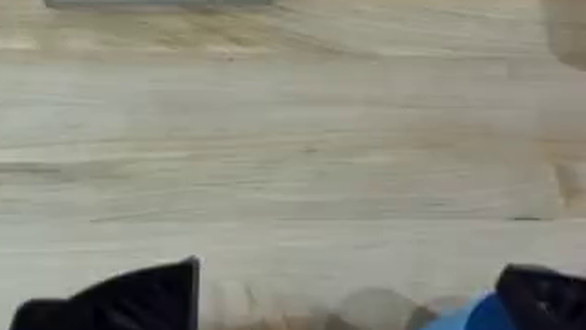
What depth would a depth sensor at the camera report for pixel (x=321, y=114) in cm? about 54.3 centimeters
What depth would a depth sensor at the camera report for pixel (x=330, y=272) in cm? about 50.2 centimeters
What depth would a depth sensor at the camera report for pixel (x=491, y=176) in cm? about 55.7 centimeters
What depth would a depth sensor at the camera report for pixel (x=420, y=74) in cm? about 57.4 centimeters
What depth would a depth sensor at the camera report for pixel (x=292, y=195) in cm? about 51.5 centimeters
